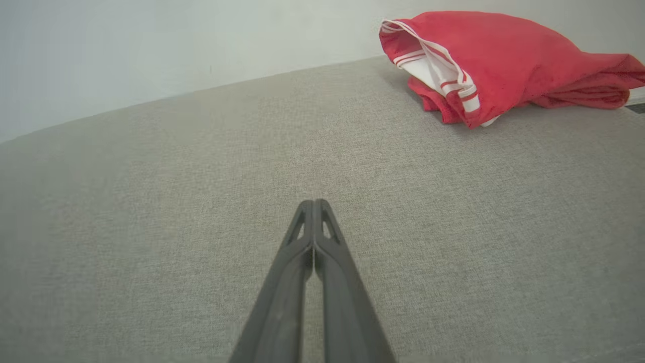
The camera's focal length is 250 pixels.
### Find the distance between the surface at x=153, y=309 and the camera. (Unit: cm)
The camera is separated from the surface at x=153, y=309 by 15.3 cm.

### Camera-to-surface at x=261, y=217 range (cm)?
Judging by eye, the surface at x=261, y=217 is 18.7 cm from the camera.

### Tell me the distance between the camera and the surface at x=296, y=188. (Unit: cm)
The photo places the surface at x=296, y=188 at a depth of 20.1 cm.

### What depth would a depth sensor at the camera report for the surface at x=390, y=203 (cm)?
From the viewpoint of this photo, the surface at x=390, y=203 is 18.0 cm away.

